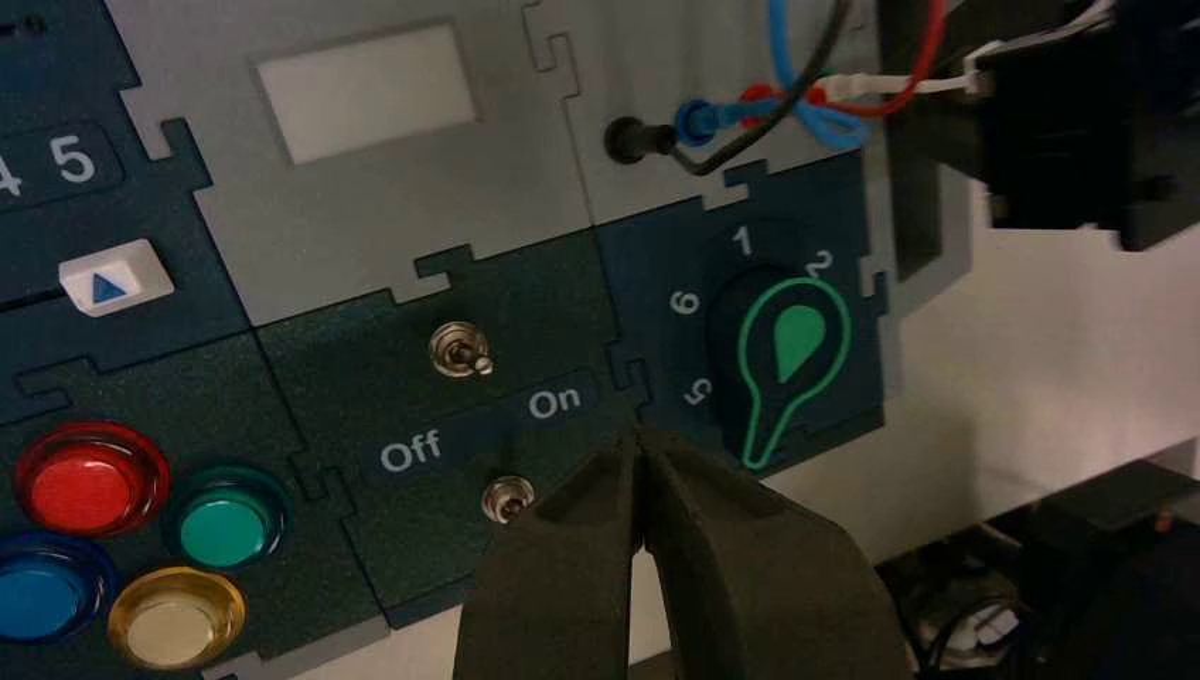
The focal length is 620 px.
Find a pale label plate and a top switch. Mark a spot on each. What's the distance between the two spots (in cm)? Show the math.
Pale label plate: pixel (367, 88), depth: about 15.8 cm
Top switch: pixel (462, 350), depth: about 18.1 cm
Offset in the image plane: about 7.1 cm
Depth offset = 18.1 - 15.8 = 2.3 cm
Straight-line distance = sqrt(offset in the image plane^2 + depth offset^2) = sqrt(7.1^2 + 2.3^2) = 7.5 cm
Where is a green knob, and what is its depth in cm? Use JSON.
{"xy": [779, 347], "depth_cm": 19.3}
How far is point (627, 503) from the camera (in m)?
0.096
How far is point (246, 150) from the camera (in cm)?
15.3
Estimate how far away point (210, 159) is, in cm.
15.1
